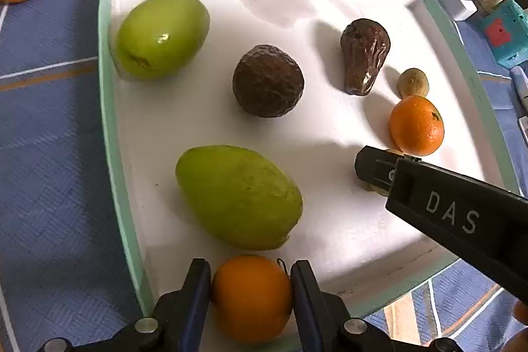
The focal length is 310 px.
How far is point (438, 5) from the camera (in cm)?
21.8
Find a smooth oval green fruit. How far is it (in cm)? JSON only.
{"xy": [240, 196], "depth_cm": 10.7}
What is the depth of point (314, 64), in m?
0.178
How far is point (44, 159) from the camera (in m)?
0.121
